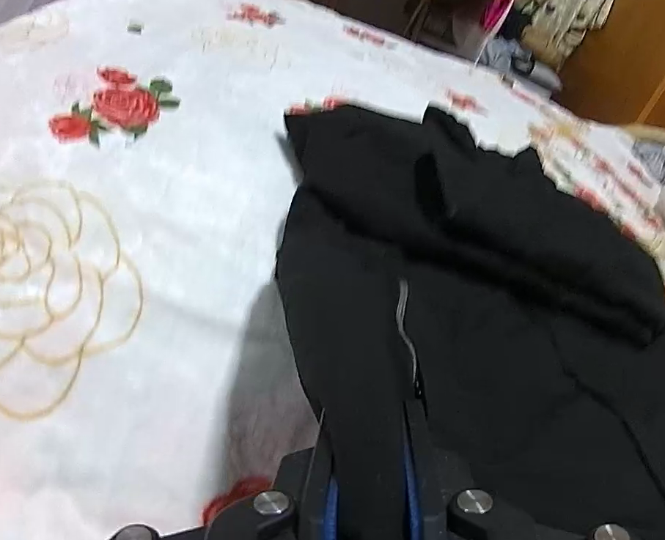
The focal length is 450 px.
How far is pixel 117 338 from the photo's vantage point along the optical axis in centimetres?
26.8

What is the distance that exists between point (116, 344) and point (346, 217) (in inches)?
8.21

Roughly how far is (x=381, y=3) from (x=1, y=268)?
193.4 cm

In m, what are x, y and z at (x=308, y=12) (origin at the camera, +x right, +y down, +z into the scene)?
(-0.076, -0.691, 1.067)

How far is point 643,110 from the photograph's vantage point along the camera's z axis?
50.21 inches

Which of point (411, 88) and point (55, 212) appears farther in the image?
point (411, 88)

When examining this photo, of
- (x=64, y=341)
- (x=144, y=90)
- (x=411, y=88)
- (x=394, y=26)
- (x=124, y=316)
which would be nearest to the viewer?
(x=64, y=341)

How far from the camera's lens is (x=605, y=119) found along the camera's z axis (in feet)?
4.85

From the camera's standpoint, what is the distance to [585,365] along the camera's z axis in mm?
366

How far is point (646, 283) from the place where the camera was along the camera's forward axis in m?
0.44

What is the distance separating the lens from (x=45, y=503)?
0.18 m

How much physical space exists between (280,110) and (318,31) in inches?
19.77

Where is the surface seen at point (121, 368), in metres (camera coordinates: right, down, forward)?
(-0.133, 0.059, 0.255)

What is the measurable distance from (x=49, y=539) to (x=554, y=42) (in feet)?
7.62

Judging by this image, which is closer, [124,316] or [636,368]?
[124,316]

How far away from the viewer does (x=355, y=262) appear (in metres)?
0.34

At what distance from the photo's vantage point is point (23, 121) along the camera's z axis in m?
0.35

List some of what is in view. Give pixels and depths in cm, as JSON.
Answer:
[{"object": "large black zip-up fabric garment", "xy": [493, 321], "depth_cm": 36.7}]
